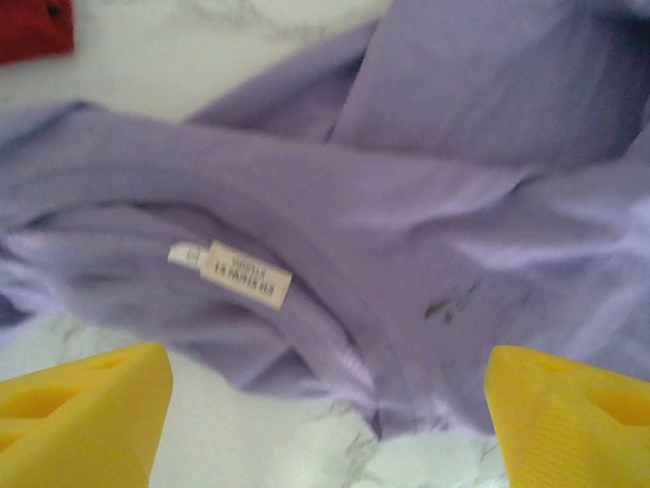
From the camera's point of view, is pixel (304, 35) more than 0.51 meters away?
Nope.
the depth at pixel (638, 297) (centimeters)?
21.9 centimeters.
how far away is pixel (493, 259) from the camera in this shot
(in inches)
8.8 inches.
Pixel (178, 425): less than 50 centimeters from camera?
Yep.
